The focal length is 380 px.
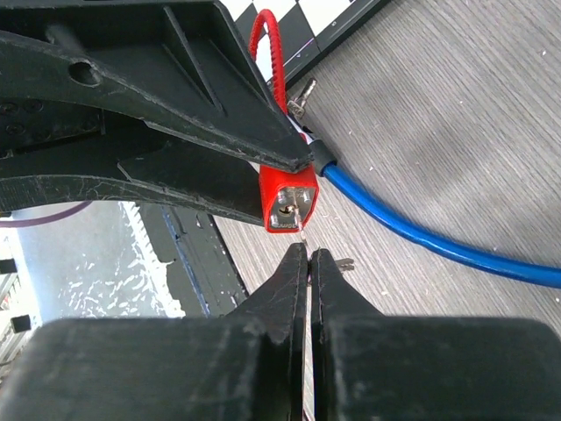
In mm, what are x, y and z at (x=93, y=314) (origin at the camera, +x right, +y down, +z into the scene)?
(-264, 148, 565)

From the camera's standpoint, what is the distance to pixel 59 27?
0.132 metres

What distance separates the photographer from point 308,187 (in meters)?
0.145

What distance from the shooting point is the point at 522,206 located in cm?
22.0

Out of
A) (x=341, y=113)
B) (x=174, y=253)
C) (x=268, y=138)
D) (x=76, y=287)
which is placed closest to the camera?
(x=268, y=138)

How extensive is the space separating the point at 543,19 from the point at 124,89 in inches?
9.28

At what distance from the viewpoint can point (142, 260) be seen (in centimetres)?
48.3

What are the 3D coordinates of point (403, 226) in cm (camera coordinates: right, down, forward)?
(8.7, 1.1, 26.0)

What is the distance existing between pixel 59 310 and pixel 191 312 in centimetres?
33.4

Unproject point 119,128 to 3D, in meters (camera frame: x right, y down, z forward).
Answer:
(-0.074, -0.038, 0.183)

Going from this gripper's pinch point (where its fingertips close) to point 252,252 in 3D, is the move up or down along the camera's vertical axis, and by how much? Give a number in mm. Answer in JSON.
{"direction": "down", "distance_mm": 22}

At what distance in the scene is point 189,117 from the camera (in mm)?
136

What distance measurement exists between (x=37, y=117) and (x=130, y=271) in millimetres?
371

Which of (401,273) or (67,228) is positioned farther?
(67,228)

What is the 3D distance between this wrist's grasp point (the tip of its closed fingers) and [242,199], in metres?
0.046

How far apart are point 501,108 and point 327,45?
0.134 metres

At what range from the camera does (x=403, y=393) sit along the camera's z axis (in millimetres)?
30

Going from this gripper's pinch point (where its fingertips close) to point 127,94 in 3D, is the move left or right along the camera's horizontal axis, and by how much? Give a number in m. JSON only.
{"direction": "left", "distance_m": 0.063}

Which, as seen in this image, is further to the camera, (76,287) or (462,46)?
(76,287)

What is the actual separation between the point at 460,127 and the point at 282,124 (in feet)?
0.501

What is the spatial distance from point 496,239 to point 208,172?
18.3cm

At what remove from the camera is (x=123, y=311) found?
51.5cm

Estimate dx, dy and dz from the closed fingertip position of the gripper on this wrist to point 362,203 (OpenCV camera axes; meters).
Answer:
(0.049, -0.022, 0.129)

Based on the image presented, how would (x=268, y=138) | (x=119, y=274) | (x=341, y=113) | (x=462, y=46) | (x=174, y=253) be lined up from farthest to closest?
(x=119, y=274), (x=174, y=253), (x=341, y=113), (x=462, y=46), (x=268, y=138)

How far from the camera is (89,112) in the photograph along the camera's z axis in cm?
17.2

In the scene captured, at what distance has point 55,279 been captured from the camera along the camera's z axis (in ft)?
2.110
